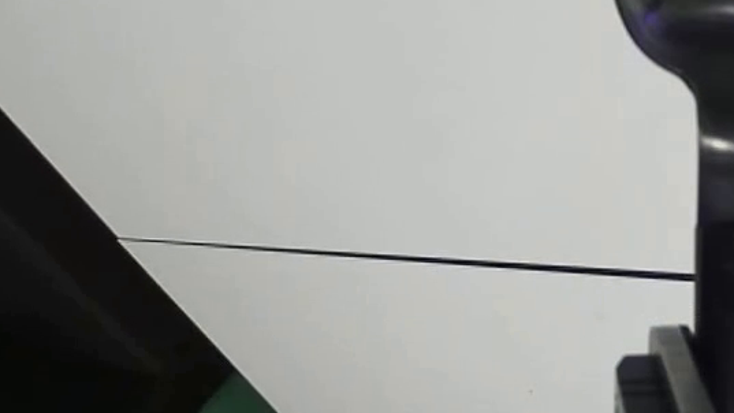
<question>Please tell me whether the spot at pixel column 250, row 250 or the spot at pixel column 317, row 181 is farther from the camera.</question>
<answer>The spot at pixel column 250, row 250.</answer>
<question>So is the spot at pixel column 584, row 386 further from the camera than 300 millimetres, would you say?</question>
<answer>Yes.</answer>
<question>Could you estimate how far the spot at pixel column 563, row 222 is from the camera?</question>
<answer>432 millimetres.</answer>
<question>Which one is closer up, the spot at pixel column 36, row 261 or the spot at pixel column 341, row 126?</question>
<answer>The spot at pixel column 341, row 126.</answer>
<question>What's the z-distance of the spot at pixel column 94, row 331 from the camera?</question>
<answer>1820 millimetres.</answer>
